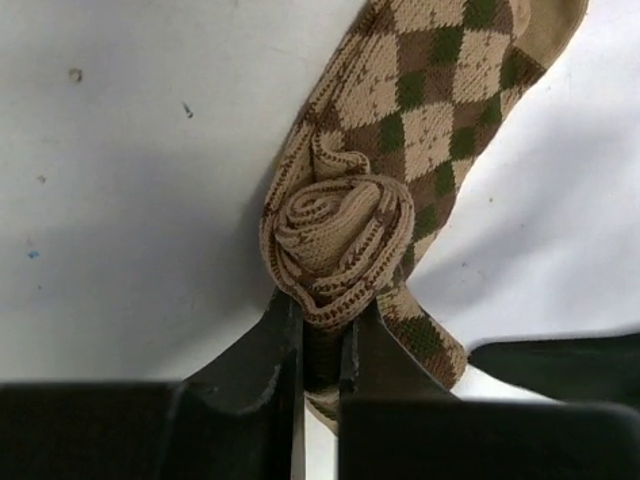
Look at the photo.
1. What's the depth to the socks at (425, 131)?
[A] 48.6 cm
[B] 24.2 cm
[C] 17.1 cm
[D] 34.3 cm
[C]
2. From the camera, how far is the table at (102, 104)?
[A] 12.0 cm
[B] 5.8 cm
[A]
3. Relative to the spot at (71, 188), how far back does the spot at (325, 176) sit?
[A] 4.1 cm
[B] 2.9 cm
[B]
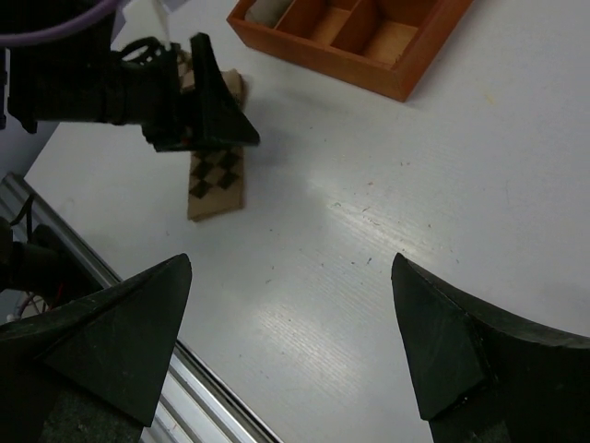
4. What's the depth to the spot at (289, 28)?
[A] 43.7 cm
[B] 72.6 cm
[A]
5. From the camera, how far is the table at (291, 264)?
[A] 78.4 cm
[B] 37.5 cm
[B]
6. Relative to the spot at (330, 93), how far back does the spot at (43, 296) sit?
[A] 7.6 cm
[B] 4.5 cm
[A]
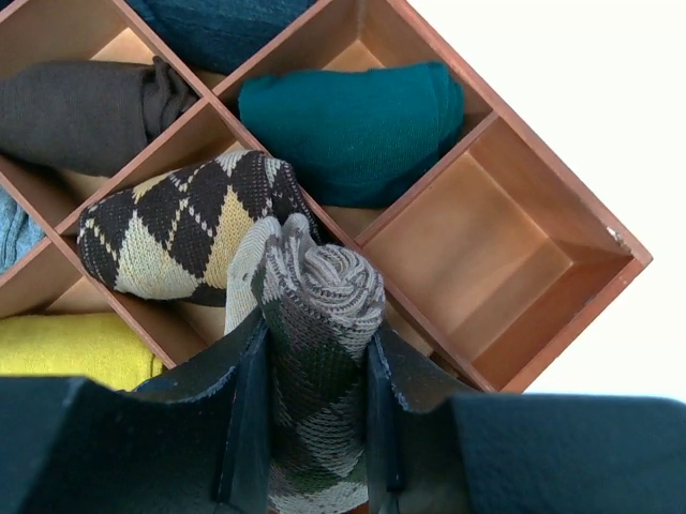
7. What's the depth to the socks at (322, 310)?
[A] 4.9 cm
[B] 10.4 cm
[B]
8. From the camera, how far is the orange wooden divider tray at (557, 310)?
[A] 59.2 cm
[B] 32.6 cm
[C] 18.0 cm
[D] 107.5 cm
[C]
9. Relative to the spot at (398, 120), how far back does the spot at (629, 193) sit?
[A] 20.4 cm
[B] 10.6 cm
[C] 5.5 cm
[C]
